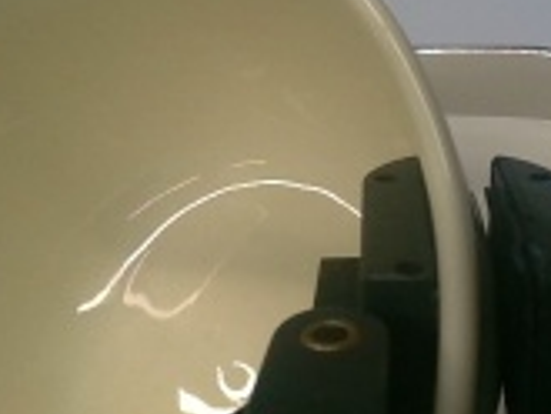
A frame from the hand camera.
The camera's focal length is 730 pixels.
[INFO] the bowl near (x=25, y=225) depth value: 19 centimetres
[INFO] the point at (x=212, y=358) distance from lens: 18 centimetres
[INFO] distance from the point at (x=135, y=175) to the bowl near (x=25, y=225): 3 centimetres
